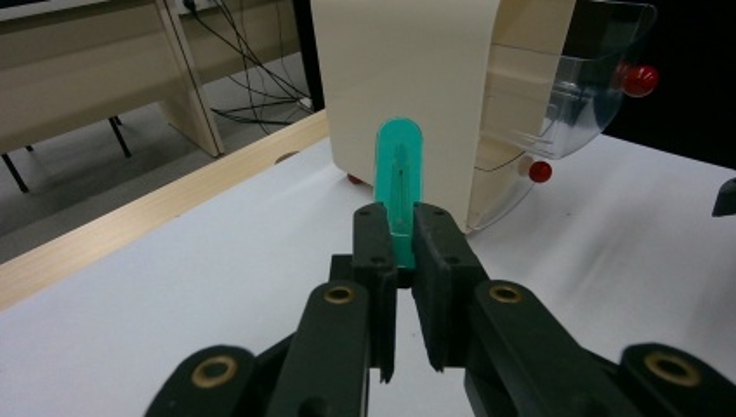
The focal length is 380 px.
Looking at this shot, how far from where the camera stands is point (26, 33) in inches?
45.98

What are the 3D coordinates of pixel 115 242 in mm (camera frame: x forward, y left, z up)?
(389, 263, -35)

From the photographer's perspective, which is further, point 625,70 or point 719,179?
point 719,179

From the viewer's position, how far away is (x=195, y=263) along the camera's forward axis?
331 mm

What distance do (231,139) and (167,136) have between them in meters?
0.39

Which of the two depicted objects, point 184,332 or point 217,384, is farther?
point 184,332

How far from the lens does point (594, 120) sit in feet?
0.74

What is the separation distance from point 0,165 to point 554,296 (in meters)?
2.50

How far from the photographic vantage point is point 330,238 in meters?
0.34

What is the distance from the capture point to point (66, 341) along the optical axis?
28.0 cm

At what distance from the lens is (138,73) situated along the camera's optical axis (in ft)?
4.63

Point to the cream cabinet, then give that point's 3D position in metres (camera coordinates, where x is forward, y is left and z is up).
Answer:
(408, 79), at (0.263, -0.028, 0.091)

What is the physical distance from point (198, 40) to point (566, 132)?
1.61 metres

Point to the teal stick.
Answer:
(400,185)

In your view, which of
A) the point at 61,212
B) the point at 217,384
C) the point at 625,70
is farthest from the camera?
the point at 61,212

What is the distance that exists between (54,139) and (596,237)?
256.4cm

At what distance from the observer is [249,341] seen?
0.885ft

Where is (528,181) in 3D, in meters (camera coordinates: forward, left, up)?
(0.319, -0.136, 0.023)

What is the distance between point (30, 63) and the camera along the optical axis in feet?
3.95
